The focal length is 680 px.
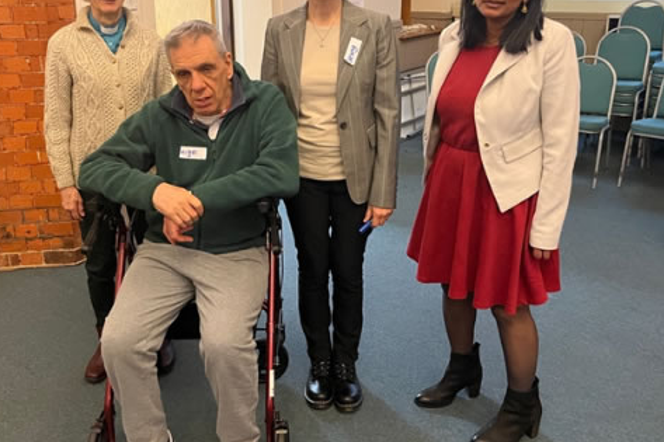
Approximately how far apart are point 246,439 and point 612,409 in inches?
50.8

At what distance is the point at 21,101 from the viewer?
3203mm

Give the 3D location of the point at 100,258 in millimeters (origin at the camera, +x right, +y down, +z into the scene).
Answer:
(-814, 133, 2386)

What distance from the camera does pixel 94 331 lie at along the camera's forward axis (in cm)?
286

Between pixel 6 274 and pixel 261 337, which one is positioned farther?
pixel 6 274

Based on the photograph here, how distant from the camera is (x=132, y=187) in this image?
184 cm

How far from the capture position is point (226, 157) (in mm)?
1964

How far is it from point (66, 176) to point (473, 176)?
4.34ft

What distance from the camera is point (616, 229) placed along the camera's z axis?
160 inches

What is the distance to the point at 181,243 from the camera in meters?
2.02

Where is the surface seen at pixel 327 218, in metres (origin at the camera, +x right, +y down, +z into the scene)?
(-0.01, -0.01, 2.21)

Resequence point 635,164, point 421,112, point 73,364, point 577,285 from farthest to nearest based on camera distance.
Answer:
1. point 421,112
2. point 635,164
3. point 577,285
4. point 73,364

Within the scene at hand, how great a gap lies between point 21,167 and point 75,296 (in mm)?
712

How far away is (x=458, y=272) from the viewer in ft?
6.73

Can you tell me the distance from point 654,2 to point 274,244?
5321 mm

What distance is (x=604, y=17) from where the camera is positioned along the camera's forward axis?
6.32 meters

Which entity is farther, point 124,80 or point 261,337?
point 261,337

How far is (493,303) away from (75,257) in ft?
7.68

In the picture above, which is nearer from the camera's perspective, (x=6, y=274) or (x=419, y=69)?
(x=6, y=274)

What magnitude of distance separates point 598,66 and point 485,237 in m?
3.47

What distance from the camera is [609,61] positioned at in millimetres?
5633

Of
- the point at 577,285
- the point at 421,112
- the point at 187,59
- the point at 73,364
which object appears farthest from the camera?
the point at 421,112

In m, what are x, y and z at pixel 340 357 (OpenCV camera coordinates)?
(0.03, 0.47, 2.39)
